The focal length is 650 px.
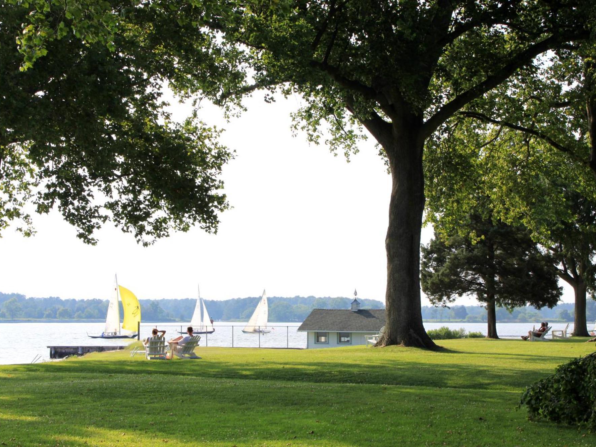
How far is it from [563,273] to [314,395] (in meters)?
39.7

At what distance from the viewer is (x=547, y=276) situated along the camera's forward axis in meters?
47.7

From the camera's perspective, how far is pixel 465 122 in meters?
32.3

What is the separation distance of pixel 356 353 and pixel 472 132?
1620 cm

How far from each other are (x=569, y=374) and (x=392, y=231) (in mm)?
13481

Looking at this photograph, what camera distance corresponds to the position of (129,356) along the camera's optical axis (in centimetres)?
2553

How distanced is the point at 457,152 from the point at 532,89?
175 inches

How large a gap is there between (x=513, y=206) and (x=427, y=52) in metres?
17.0

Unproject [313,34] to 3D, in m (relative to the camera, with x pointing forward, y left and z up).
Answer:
(20.44, -0.47, 5.89)

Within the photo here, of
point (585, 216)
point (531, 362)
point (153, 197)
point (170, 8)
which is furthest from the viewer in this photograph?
point (585, 216)

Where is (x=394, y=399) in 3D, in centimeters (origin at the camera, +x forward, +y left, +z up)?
(1200, -177, -322)

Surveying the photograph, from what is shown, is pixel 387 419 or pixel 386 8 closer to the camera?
pixel 387 419

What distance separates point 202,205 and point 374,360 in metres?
8.10

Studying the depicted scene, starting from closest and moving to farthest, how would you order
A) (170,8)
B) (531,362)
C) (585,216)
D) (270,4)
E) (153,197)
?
(170,8)
(270,4)
(531,362)
(153,197)
(585,216)

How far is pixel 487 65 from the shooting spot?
944 inches

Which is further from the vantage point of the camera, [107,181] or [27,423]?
[107,181]

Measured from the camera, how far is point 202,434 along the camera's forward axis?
888 cm

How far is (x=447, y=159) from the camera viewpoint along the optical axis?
101ft

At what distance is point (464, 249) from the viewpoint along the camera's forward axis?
48649 millimetres

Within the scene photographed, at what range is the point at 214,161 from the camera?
24604mm

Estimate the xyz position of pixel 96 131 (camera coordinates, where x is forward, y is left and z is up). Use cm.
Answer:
(1859, 573, 262)

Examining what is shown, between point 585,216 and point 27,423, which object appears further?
point 585,216

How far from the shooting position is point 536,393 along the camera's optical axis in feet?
33.3
